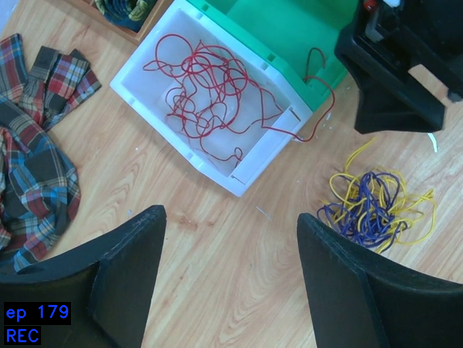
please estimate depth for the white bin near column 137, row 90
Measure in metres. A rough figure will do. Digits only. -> 0.35
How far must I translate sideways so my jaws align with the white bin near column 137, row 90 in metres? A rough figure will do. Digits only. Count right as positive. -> -0.11
